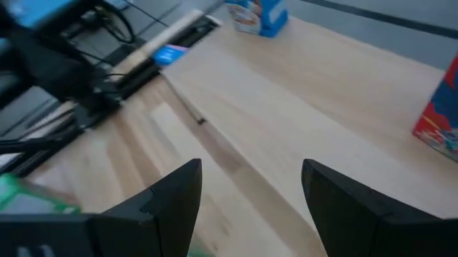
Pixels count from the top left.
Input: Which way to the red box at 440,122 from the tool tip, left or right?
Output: right
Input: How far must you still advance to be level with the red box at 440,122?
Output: 57 mm
